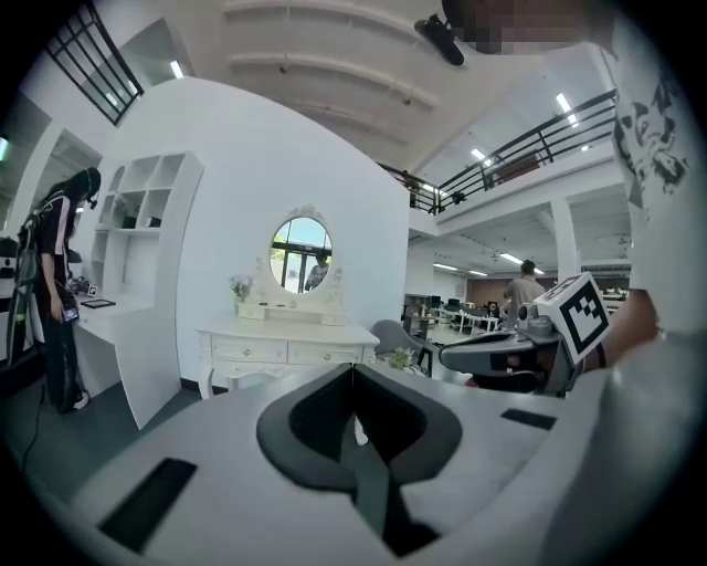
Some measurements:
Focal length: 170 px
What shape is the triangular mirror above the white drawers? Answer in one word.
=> Oval
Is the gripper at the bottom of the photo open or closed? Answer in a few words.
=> Closed, or nearly closed
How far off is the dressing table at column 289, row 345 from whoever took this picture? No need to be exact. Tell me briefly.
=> Maybe 0.8 m.
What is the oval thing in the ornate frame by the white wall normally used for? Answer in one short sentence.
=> It is a mirror, used for looking at your reflection.
